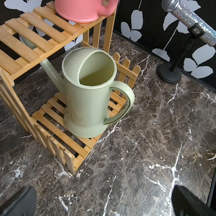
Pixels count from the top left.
Prompt: Could you tell me how far to the left or right the pink can at pixel column 79, row 3 is from the fingers, in cm? Just the number. Positive means right.
Response: -4.1

Prompt: Which way, and how far, should the hand shift sideways to be centered on the pale green can at pixel column 88, row 98, in cm? Just the number. Use signs: + is right.
Response: -3.1

Prompt: What two moves in the plane at right angles to the fingers would put the TCP in line with the shelf rack at pixel column 16, row 45, in cm? Just the number. Use signs: + is right and down.
Response: -13.4, -7.4

Prompt: State the up/down offset of the pink can at pixel column 79, row 3 from the gripper's pointing line in the gripper's frame. Answer in cm. Just the number. Count down as positive.
Response: -13.2

Prompt: how far is the pink can at pixel column 79, row 3 in front of gripper along the direction its pointing
Answer in cm. Just the number.
Response: 23.7

